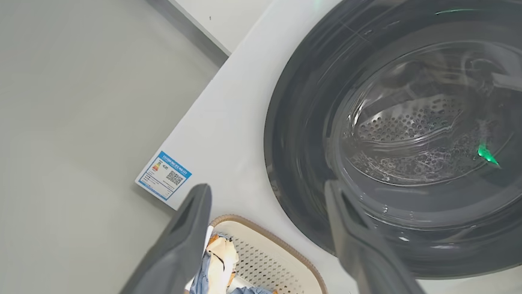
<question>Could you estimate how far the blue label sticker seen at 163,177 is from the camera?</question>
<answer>21.0 inches</answer>
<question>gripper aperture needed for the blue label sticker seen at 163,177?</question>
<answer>2.5 inches</answer>
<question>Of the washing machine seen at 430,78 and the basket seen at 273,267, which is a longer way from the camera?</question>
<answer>The basket</answer>
